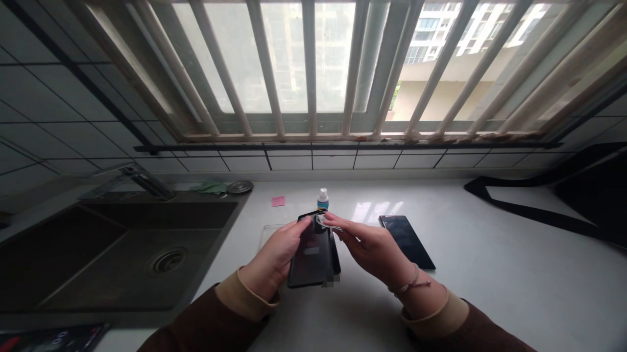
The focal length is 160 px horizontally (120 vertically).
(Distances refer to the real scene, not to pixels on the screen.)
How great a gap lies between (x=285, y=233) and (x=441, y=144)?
58.1 centimetres

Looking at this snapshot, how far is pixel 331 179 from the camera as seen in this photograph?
0.629m

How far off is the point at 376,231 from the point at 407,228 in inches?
8.09

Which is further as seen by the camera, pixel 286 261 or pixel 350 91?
pixel 350 91

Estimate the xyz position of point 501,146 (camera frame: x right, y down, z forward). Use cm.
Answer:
(60.5, -13.5, 51.8)

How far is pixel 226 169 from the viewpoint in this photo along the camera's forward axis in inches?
22.28

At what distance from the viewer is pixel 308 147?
1.677 ft

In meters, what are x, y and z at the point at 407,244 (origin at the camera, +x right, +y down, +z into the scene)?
(0.205, 0.209, 0.361)

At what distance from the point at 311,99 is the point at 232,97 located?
199 millimetres

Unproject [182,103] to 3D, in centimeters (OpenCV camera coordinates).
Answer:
(-40.4, -29.1, 46.9)

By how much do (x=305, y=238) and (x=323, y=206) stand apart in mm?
166

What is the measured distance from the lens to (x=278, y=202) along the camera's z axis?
0.497m

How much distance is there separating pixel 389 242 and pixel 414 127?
0.446m

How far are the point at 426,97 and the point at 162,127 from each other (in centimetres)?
73.1

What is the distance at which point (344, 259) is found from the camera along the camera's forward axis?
33.6cm

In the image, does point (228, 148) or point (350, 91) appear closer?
point (350, 91)

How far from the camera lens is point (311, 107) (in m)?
0.425

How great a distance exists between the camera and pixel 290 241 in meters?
0.260

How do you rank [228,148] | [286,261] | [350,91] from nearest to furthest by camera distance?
[286,261] → [350,91] → [228,148]

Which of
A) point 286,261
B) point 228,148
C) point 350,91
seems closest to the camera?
point 286,261

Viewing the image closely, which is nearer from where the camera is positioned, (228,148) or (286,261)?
(286,261)

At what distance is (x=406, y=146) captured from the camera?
0.511 metres

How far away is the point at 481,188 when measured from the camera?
1.691 ft
